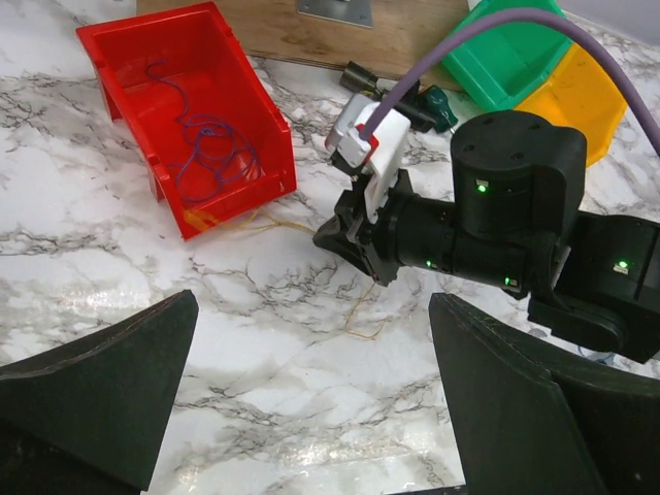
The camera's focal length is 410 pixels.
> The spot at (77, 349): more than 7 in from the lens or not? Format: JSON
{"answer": false}
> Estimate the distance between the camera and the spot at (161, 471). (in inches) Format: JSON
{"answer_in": 13.0}
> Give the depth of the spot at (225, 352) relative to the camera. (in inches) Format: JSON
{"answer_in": 14.6}
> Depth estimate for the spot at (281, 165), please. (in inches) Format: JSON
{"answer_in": 15.2}
